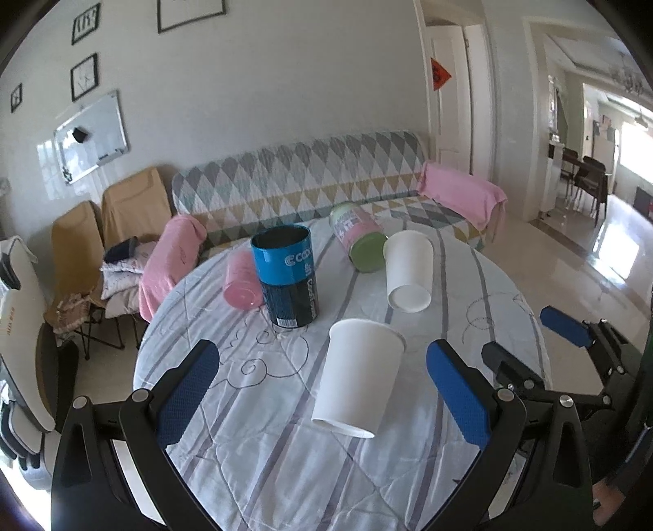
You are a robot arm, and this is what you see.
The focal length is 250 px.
<question>From where this photo was taken, how far away is pixel column 441, row 92? I need it in inches. Number only.</question>
<answer>75.3</answer>
<question>what is distance of pixel column 156, row 118 to the camera
I need it in inches. Number only.</question>
<answer>39.9</answer>
<question>Which one is more in the foreground, pixel column 205, row 273 or pixel column 325, row 291?</question>
<answer>pixel column 325, row 291</answer>
<question>Which of pixel column 200, row 125 and pixel column 238, row 449 is the camera farther from?</question>
<answer>pixel column 200, row 125</answer>
<question>Are the camera and pixel column 341, row 180 separated by more than 100 inches?</question>
<answer>Nope</answer>
<question>What's the straight distance from pixel column 325, row 291 over to pixel column 441, row 92? I need it in inches. Number only.</question>
<answer>108.0</answer>
<question>What's the straight distance from pixel column 238, row 449 over to pixel column 156, row 118? I need it in inches. Number only.</question>
<answer>62.2</answer>
